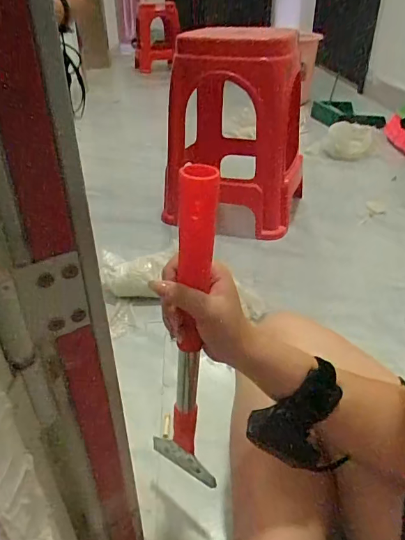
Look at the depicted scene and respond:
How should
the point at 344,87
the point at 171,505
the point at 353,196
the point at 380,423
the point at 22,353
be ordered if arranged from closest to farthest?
the point at 22,353
the point at 380,423
the point at 171,505
the point at 353,196
the point at 344,87

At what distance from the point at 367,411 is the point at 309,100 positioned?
1.911 meters

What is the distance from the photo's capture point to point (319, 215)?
114.8 cm

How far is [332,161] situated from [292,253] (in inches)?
27.82

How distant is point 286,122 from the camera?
107.0 centimetres

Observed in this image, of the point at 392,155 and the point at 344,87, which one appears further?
the point at 344,87

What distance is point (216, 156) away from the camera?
4.606ft

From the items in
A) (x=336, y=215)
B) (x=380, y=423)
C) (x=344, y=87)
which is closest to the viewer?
(x=380, y=423)

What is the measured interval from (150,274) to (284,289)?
0.281m

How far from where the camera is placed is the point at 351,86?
7.270 ft

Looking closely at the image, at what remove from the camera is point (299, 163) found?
1.185 meters

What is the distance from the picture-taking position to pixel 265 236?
3.736 feet

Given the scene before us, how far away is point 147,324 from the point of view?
853mm

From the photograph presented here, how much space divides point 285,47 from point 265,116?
0.150 metres

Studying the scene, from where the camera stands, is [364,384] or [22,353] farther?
[364,384]

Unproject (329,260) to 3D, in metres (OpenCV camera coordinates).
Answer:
(0.281, -0.021, 0.940)

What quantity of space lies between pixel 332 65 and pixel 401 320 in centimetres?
171.8

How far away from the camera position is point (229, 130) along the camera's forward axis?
192.5 centimetres

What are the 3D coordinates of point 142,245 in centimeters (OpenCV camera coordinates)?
(-15.2, -6.1, 107.1)

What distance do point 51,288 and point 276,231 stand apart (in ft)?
3.070

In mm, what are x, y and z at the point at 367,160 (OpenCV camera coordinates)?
(593, -394, 1522)

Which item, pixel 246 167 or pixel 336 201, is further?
pixel 246 167

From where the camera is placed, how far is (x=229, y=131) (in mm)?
1910
